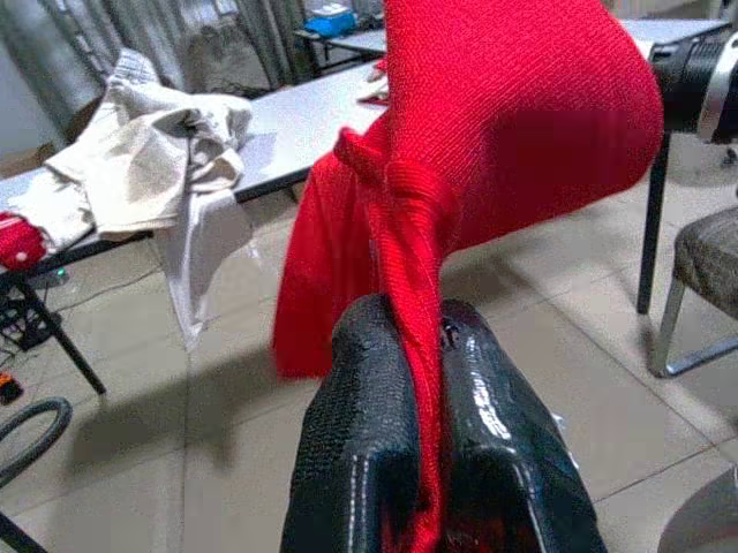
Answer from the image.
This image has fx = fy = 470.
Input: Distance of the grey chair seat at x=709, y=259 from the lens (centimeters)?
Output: The camera is 83.6 cm from the grey chair seat at x=709, y=259.
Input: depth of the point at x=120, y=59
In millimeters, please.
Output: Around 728 mm.
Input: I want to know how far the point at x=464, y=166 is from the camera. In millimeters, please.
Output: Depth: 86 mm.
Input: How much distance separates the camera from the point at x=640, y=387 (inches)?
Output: Close to 42.2 in.
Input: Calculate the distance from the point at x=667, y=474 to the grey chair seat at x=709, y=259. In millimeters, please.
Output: It's about 425 mm.
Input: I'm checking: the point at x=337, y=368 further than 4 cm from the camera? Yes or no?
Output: yes
